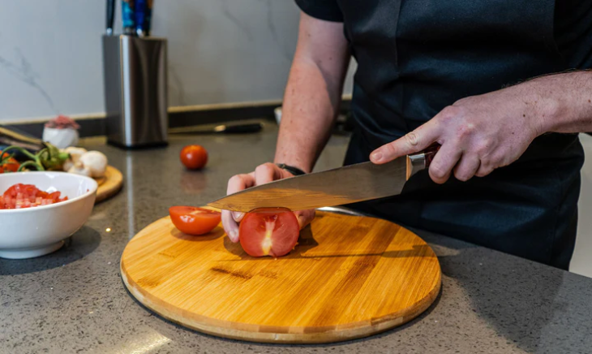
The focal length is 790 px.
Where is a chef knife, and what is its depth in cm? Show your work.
Position in the image: (332, 185)
Endpoints: (208, 205), (429, 164)
Apparent span = sqrt((429 - 208)^2 + (205 - 164)^2) = 225 px
Actual span ≈ 24.5 cm
Depth = focal length * actual span / apparent span = 790 * 24.5 / 225 = 86.0 cm
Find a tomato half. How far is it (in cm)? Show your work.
Position in the image: (269, 231)
Endpoints: (239, 236), (299, 227)
Apparent span = sqrt((299 - 239)^2 + (236 - 227)^2) = 61 px
Actual span ≈ 6.5 cm
Depth = focal length * actual span / apparent span = 790 * 6.5 / 61 = 84.2 cm
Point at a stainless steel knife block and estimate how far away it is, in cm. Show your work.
Position in the image: (135, 91)
Endpoints: (132, 36), (138, 147)
Apparent span = sqrt((138 - 132)^2 + (147 - 36)^2) = 111 px
Actual span ≈ 19.3 cm
Depth = focal length * actual span / apparent span = 790 * 19.3 / 111 = 137.4 cm
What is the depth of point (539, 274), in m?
0.85
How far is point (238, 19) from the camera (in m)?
1.72
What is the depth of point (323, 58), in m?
1.10
